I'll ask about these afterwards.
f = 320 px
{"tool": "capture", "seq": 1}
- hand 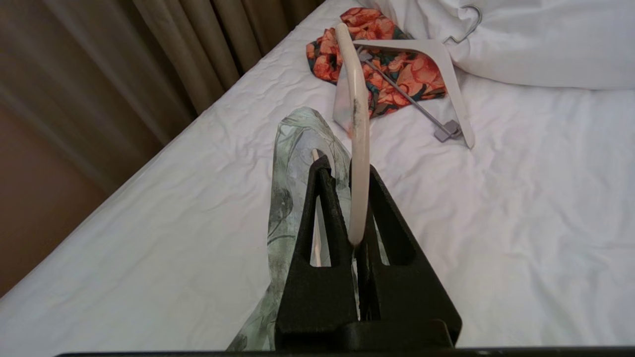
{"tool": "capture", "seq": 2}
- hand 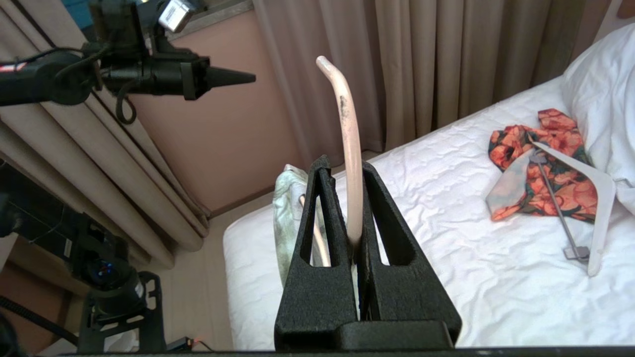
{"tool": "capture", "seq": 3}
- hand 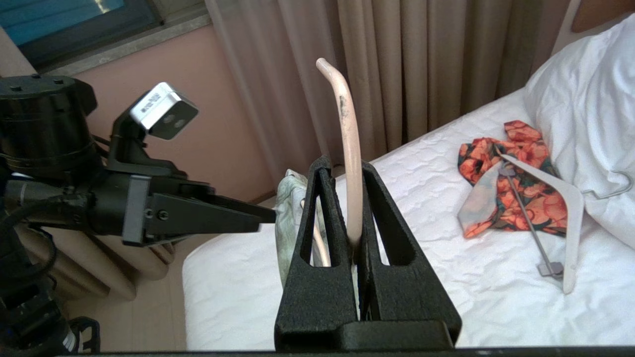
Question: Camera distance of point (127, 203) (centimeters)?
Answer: about 25.2 cm

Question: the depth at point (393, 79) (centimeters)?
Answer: about 175.6 cm

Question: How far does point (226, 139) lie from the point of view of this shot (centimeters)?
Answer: about 174.9 cm

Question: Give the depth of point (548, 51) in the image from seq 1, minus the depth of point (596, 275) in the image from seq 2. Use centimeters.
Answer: -12.8 cm

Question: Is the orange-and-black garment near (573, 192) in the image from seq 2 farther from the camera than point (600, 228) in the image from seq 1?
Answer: yes

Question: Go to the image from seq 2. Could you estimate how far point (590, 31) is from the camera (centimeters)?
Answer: about 169.9 cm

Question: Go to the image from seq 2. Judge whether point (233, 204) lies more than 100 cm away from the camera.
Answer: yes

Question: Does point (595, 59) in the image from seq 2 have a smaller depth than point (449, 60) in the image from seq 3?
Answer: yes

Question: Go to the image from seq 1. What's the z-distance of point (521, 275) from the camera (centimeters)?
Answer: about 45.9 cm

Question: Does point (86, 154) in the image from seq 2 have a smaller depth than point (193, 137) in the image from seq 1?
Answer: no

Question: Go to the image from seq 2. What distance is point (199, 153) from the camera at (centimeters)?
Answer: about 179.9 cm

